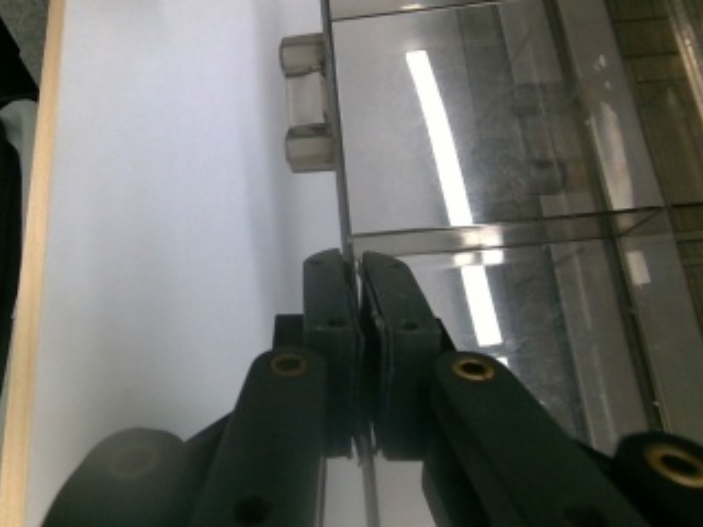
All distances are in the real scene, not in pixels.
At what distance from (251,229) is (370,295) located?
110 mm

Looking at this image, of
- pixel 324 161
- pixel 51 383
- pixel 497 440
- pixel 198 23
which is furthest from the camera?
pixel 198 23

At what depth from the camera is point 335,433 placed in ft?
0.266

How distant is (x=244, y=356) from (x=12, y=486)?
9.6cm

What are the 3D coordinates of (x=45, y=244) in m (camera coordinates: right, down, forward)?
(-0.128, -0.008, 0.188)

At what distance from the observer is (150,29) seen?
21.7 centimetres

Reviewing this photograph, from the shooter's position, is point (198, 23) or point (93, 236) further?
point (198, 23)

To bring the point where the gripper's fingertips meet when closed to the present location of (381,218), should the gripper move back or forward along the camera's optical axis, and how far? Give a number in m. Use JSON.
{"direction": "forward", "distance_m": 0.077}

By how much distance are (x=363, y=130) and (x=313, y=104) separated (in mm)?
62

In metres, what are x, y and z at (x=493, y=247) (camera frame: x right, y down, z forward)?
(0.053, -0.006, 0.186)

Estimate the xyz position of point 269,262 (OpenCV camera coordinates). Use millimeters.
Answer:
(-33, 0, 188)

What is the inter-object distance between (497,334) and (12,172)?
31.8cm

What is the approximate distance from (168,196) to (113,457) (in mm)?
158

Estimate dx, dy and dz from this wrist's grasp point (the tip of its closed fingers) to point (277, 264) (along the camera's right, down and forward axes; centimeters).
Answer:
(-2.8, -0.6, 7.5)

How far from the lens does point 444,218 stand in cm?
18.9

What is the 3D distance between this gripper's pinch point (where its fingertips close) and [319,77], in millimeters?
69

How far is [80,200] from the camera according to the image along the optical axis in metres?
0.193

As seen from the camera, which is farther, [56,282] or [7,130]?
[7,130]

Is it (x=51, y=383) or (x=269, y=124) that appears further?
(x=269, y=124)

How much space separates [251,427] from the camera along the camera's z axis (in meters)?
0.058

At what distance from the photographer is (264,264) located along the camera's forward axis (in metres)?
0.188

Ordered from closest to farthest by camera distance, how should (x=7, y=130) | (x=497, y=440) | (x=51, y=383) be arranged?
(x=497, y=440)
(x=51, y=383)
(x=7, y=130)

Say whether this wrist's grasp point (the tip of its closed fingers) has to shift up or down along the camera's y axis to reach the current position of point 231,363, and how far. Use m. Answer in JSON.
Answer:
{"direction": "down", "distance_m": 0.031}

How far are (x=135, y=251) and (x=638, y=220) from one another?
19.7 centimetres

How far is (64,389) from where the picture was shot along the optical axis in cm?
17.2

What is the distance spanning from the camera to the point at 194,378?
0.175m

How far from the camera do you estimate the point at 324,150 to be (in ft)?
0.439
